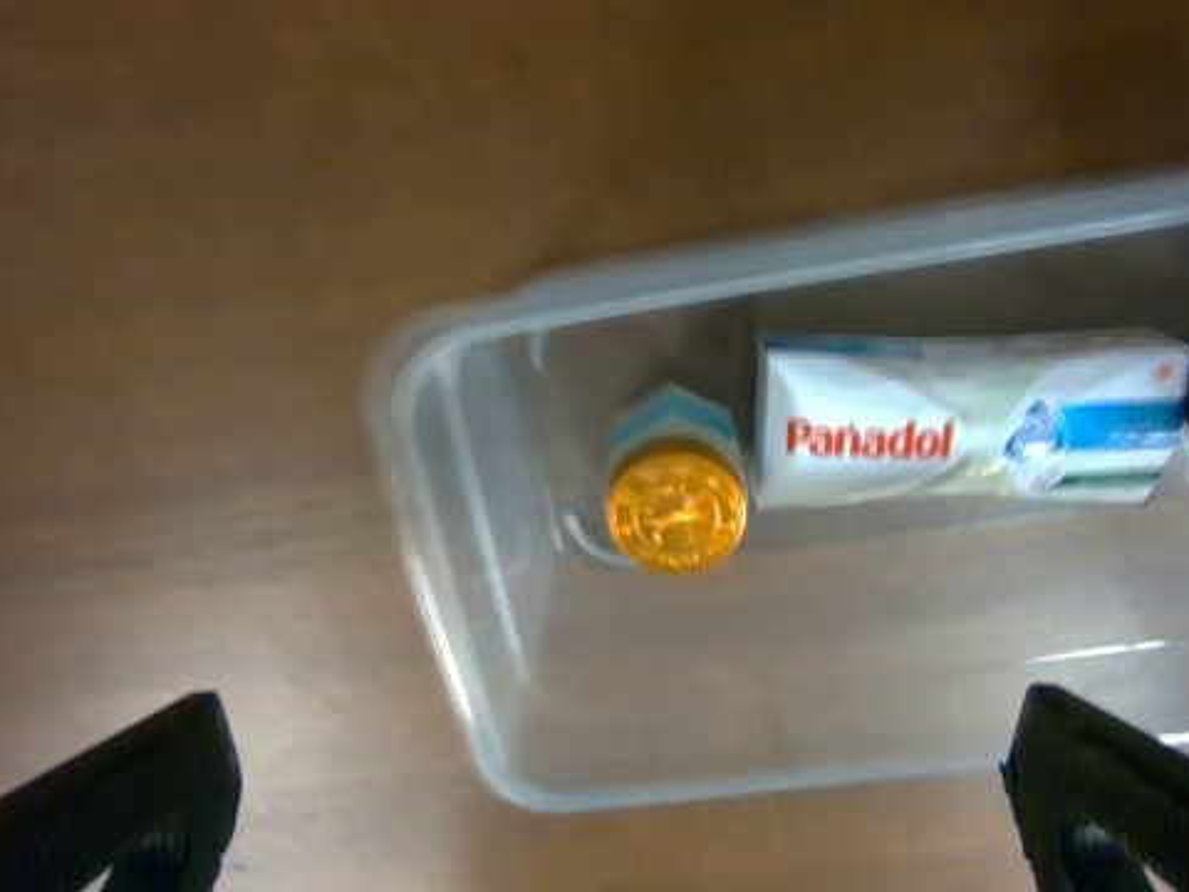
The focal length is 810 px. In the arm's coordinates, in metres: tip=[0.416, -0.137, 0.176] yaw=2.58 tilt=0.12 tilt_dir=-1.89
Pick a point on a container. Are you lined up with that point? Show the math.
Container: pixel (831, 665)
Spot straight below the gripper: (647, 366)
Gap right in the image ~ 0.073 m
Gap up in the image ~ -0.117 m
Image right, in the arm's axes = (cos(yaw), sin(yaw)) = (cos(2.58), sin(2.58)) = (-0.846, 0.533)
Image up, in the arm's axes = (-sin(yaw), cos(yaw)) = (-0.533, -0.846)
Move = gap right * image right + gap up * image up = 0.073 * (-0.846, 0.533) + (-0.117) * (-0.533, -0.846) = (0.001, 0.138) m
Goal = tip + move = (0.416, -0.137) + (0.001, 0.138) = (0.417, 0.001) m
Length of the move = sqrt(0.001**2 + 0.138**2) = 0.138 m
Lined up (within 0.02 m)? 0.138 >= 0.02, so no
